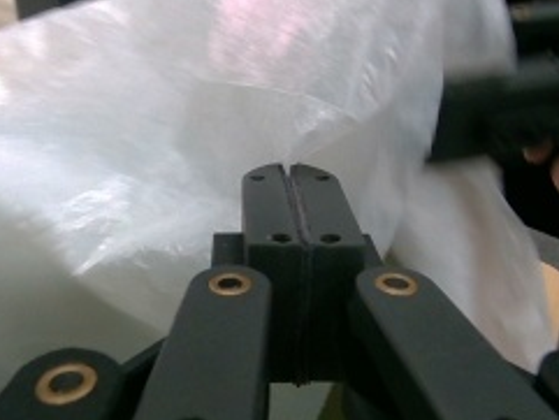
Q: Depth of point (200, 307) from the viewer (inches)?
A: About 2.7 inches.
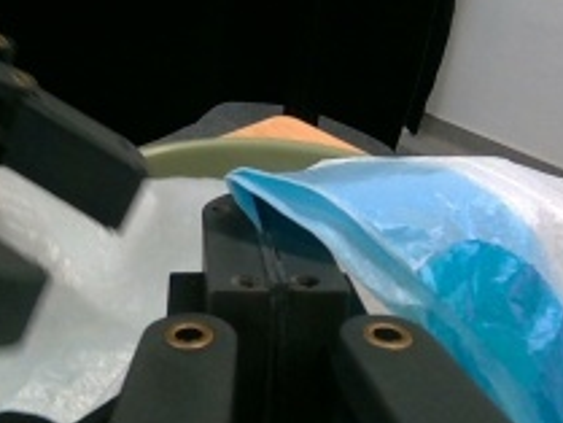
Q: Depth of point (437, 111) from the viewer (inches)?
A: About 83.2 inches.
